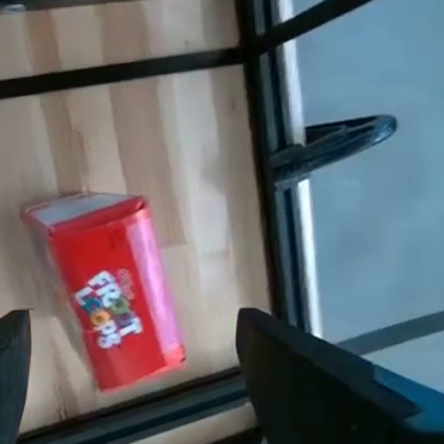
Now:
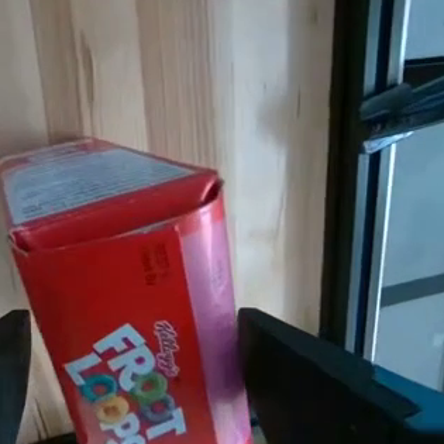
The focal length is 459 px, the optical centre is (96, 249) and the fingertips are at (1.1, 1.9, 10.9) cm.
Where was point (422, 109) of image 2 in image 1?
[313, 157]
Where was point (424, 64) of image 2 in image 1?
[318, 128]
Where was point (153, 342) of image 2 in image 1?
[119, 280]
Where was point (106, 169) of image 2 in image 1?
[91, 203]
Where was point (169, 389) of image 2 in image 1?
[130, 307]
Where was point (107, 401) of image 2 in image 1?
[97, 313]
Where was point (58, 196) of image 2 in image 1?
[64, 216]
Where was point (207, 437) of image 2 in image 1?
[153, 335]
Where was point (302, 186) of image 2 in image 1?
[241, 219]
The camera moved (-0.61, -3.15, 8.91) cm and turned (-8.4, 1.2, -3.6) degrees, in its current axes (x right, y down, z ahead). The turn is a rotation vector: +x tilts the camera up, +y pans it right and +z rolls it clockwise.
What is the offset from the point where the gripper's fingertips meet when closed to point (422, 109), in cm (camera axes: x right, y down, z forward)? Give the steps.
Match in image 1: (313, 157)
Lens distortion: small
With the camera's turn undone = (313, 157) rotated by (8.4, -1.2, 3.6) degrees = (317, 100)
Disparity in x = 317 − 422 = -105 px
Pixels from centre = 317 − 96 = 221 px
Depth = (focal length × move right − pixels from centre × move ahead) / disparity = (459 × (-0.61) − 221 × 8.91) / (-105) = (-279.99 − 1969.11) / (-105) = -2249.1 / (-105) = 21.4 cm
Right of the camera ≈ 15.4 cm
Down from the camera ≈ -6.7 cm
Offset = (right, down, depth) − fingertips = (15.4, -6.7, 21.4) − (1.1, 1.9, 10.9) = (14.3, -8.6, 10.5) cm
Between the fingers? no
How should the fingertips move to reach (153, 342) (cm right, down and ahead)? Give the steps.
Match in image 1: (119, 280)
Lens distortion: small
With the camera's turn undone = (119, 280) rotated by (8.4, -1.2, 3.6) degrees = (109, 214)
Disparity in y = 214 − 342 = -128 px
Pixels from centre = 214 − 249 = -35 px
Depth = (focal length × move down − pixels from centre × move ahead) / disparity = (459 × (-3.15) − (-35) × 8.91) / (-128) = (-1445.85 − (-311.85)) / (-128) = -1134 / (-128) = 8.9 cm
Right of the camera = (x − centre x) × depth / focal length = (153 − 96) × 8.9 / 459 = 1.1 cm
Down from the camera = (y − centre y) × depth / focal length = (342 − 249) × 8.9 / 459 = 1.8 cm
Offset = (right, down, depth) − fingertips = (1.1, 1.8, 8.9) − (1.1, 1.9, 10.9) = (0.0, -0.1, -2.0) cm
Between the fingers? yes
